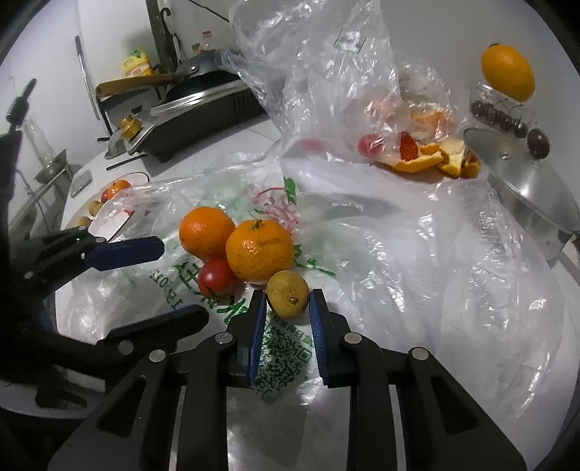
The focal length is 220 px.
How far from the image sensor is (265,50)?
201mm

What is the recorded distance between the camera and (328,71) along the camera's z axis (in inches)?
7.74

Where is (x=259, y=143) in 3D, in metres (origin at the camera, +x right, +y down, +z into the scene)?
(-0.041, -0.143, 0.319)

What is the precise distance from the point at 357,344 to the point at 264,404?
0.073 metres

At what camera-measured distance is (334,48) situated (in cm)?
18.2

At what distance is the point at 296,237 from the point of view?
0.146 metres

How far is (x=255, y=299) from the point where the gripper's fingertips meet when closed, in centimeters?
2.7

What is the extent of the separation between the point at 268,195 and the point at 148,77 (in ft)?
1.302

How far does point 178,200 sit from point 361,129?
7.83 inches

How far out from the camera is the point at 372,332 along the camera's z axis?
4.45 inches

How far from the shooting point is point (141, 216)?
0.592 feet

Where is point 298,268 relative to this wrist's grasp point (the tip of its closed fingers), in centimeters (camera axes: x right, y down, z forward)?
(0.7, -1.4, 2.8)

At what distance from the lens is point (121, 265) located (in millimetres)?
123

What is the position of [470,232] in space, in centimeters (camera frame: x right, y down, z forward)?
(16.4, -0.4, 15.0)

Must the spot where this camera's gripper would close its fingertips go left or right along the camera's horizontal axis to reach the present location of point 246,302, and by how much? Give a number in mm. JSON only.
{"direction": "left", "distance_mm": 28}

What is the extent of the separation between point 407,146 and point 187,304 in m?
0.258

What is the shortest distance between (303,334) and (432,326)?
8.0 cm

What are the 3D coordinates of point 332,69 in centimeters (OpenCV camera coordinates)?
(5.2, -18.7, 19.4)

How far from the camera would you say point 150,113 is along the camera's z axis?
351 mm

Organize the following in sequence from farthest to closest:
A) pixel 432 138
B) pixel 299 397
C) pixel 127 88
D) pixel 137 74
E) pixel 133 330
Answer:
pixel 137 74 → pixel 127 88 → pixel 432 138 → pixel 299 397 → pixel 133 330

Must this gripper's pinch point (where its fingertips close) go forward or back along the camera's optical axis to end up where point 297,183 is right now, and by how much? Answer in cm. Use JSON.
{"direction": "forward", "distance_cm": 2.7}

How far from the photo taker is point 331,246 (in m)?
0.138

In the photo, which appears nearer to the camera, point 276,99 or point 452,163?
point 452,163

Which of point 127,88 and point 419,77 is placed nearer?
point 419,77

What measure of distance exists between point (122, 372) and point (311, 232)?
131mm

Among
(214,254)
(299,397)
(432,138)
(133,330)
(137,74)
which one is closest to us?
(133,330)
